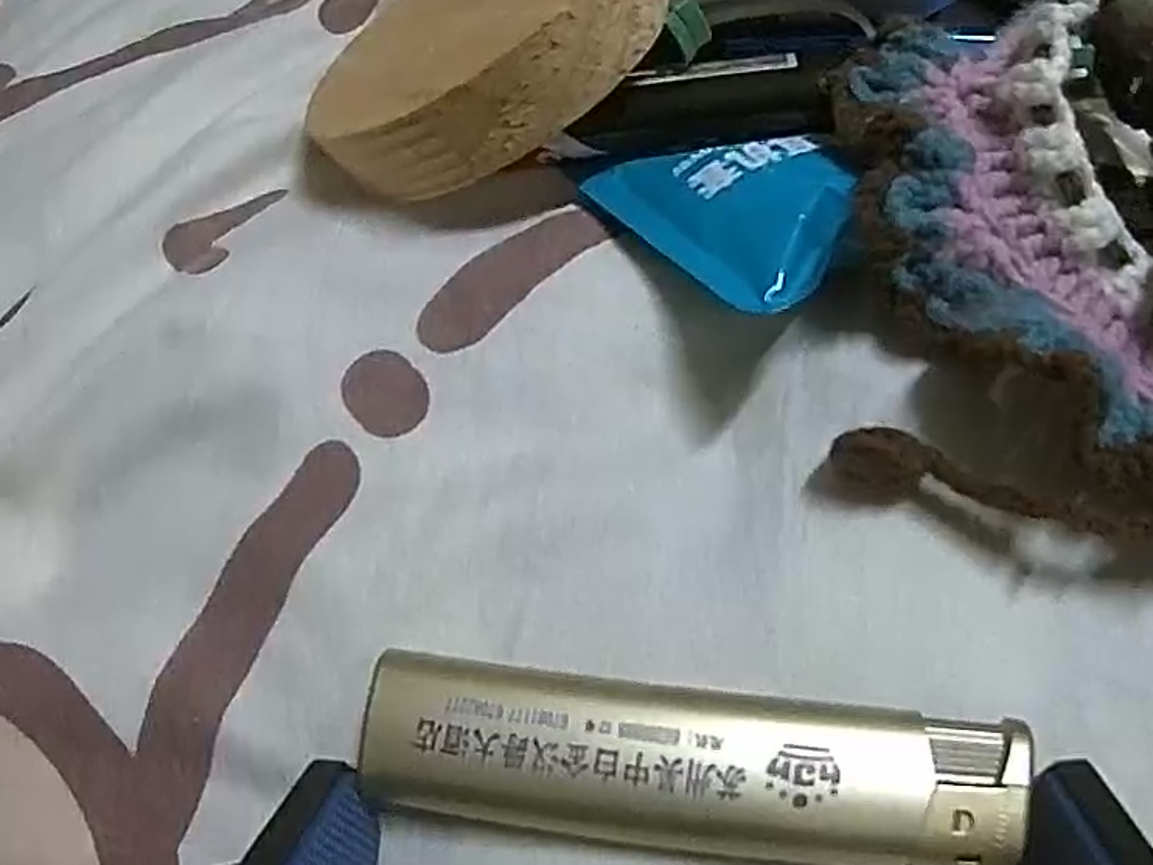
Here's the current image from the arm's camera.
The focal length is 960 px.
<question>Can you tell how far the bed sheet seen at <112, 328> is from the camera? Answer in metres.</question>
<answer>Depth: 0.140m.</answer>
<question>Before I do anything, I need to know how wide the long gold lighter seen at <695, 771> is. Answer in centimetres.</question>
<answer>About 1.9cm across.</answer>
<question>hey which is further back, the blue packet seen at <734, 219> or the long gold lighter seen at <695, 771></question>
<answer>The blue packet is further.</answer>
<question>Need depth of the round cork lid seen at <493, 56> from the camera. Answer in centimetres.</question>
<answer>12.8cm or so.</answer>
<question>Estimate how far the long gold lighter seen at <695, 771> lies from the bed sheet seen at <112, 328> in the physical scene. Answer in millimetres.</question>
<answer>approx 122mm</answer>
